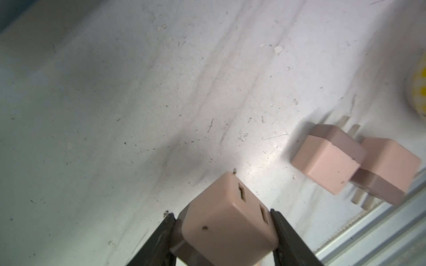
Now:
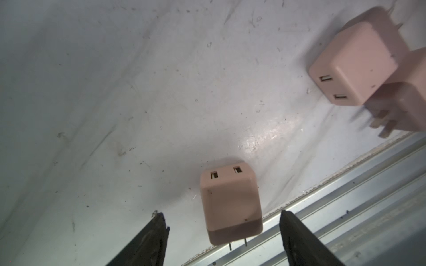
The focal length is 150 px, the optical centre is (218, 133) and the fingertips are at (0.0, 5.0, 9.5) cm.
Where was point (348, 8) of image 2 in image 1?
[315, 111]
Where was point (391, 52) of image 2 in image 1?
[351, 157]
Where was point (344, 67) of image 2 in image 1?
[315, 173]
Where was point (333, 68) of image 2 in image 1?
[307, 173]
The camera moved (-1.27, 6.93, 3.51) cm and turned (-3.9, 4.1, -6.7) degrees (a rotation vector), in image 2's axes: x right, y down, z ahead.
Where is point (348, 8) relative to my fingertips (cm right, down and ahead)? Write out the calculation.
Match in image 1: (315, 111)
Lens distortion: small
Without the rotation = (315, 111) rotated by (3.9, -4.1, 6.7) degrees = (304, 112)
Disparity in y = 112 - 8 = 104 px
Pixels from centre = 112 - 133 = -21 px
Depth = (focal length * move down - pixels from centre * move ahead) / disparity = (150 * 6.93 - (-21) * 3.51) / 104 = (1039.5 - (-73.71)) / 104 = 1113.21 / 104 = 10.7 cm
Right of the camera ~ 9.2 cm
Down from the camera ~ -8.4 cm
Offset = (right, down, depth) - fingertips = (9.2, -8.4, 10.7) - (0.0, 5.0, 9.5) = (9.2, -13.4, 1.2) cm
Between the fingers? no
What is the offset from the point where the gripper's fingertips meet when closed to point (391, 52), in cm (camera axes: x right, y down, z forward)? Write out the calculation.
Match in image 1: (351, 157)
Lens distortion: small
Without the rotation = (351, 157) rotated by (3.9, -4.1, 6.7) degrees = (329, 159)
Disparity in y = 159 - 52 = 107 px
Pixels from centre = 159 - 133 = 26 px
Depth = (focal length * move down - pixels from centre * move ahead) / disparity = (150 * 6.93 - 26 * 3.51) / 107 = (1039.5 - 91.26) / 107 = 948.24 / 107 = 8.9 cm
Right of the camera ~ 10.2 cm
Down from the camera ~ -4.5 cm
Offset = (right, down, depth) - fingertips = (10.2, -4.5, 8.9) - (0.0, 5.0, 9.5) = (10.2, -9.5, -0.6) cm
Between the fingers? no
